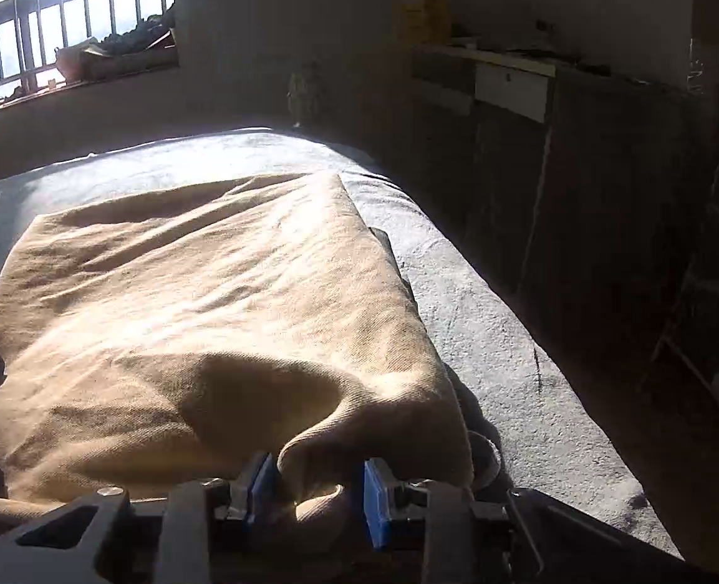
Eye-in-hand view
### From the camera's viewpoint, is the cabinet near 540,130 closer in than the point at 154,196? Answer yes or no.
No

### From the camera's viewpoint, is the point at 431,58 closer in than the grey-sheeted bed near 497,311? Answer yes or no.
No

### From the camera's viewpoint, is the point at 39,108 closer in than the folded tan garment near 210,323? Answer yes or no.
No

